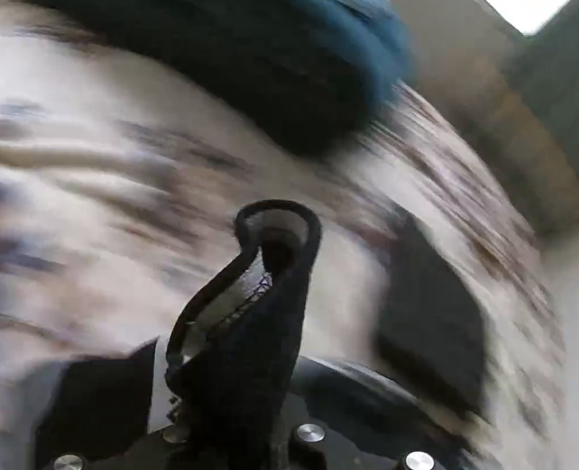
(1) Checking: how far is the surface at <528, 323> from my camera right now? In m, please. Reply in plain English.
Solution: Seen from the camera, the surface at <528, 323> lies at a depth of 0.776 meters.
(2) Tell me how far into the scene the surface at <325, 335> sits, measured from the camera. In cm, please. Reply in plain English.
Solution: The surface at <325, 335> has a depth from the camera of 39.5 centimeters.
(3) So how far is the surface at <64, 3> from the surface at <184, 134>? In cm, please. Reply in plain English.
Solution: The surface at <64, 3> and the surface at <184, 134> sit about 43.3 centimeters from each other.
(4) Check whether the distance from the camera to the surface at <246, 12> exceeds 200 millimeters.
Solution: Yes
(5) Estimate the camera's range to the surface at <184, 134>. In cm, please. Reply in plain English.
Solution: The surface at <184, 134> sits 44.5 centimeters from the camera.
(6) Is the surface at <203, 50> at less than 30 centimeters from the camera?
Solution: No
